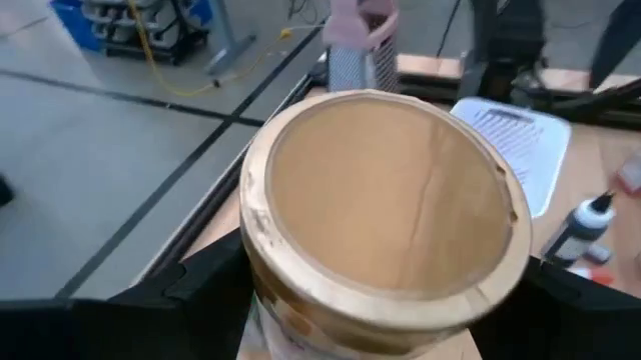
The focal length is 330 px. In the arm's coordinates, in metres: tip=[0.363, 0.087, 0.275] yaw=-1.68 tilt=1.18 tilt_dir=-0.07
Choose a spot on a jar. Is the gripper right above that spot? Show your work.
Jar: pixel (386, 214)
Spot straight below the gripper: (353, 239)
Error right in the picture ~ 0.006 m
Error up in the picture ~ -0.021 m (measured parallel to the ground, though from here the point appears above the landing spot)
Picture right, in the arm's axes = (cos(yaw), sin(yaw)) = (cos(-1.68), sin(-1.68)) = (-0.109, -0.994)
Picture up, in the arm's axes = (-sin(yaw), cos(yaw)) = (0.994, -0.109)
Move = error right * picture right + error up * picture up = 0.006 * (-0.109, -0.994) + (-0.021) * (0.994, -0.109) = (-0.022, -0.004) m
Target = tip + move = (0.363, 0.087) + (-0.022, -0.004) = (0.341, 0.083) m
Length of the move = sqrt((-0.022)**2 + (-0.004)**2) = 0.022 m
Lined up (within 0.02 m)? 0.022 >= 0.02, so no
